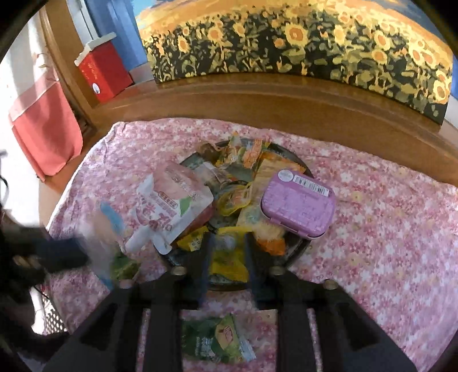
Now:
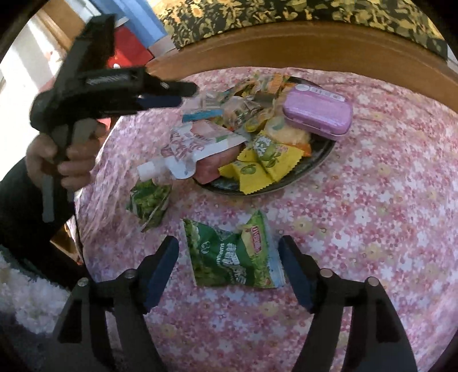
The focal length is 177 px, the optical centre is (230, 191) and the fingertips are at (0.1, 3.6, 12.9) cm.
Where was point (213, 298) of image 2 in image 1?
[188, 367]
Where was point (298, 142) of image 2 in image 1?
[273, 239]
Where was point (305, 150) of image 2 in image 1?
[279, 247]
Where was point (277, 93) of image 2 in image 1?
[254, 168]
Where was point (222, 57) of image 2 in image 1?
[201, 106]
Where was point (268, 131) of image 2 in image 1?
[242, 223]
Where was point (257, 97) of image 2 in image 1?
[232, 168]
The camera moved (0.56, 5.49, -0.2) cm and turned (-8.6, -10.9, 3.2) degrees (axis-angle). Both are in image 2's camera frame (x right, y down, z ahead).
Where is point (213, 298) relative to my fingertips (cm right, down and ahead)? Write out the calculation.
In image 1: (188, 367)
Lens distortion: too large to triangulate
Depth by eye ~ 12.0 cm
Right of the camera ~ -1.3 cm
Down from the camera ~ 8.5 cm
From the fingertips = (right, down, depth) - fingertips = (-1.3, 8.5, 12.0) - (0.1, 3.6, 12.9) = (-1.4, 4.9, -0.9) cm
Between the fingers? no
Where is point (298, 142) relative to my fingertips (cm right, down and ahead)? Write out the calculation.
In image 1: (273, 239)
Lens distortion: too large to triangulate
Depth by eye ~ 12.8 cm
Right of the camera ~ 5.4 cm
Down from the camera ~ -3.9 cm
From the fingertips = (right, down, depth) - fingertips = (5.4, -3.9, 12.8) - (0.1, 3.6, 12.9) = (5.3, -7.5, -0.1) cm
Between the fingers? no
